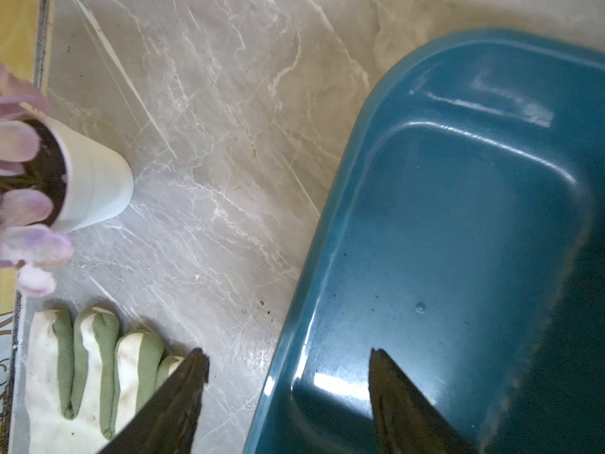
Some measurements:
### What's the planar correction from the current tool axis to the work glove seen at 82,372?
left: 158 mm / down: 103 mm

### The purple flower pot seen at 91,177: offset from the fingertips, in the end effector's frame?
left: 110 mm / up: 43 mm / forward: 78 mm

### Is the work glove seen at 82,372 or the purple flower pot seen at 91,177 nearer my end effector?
purple flower pot

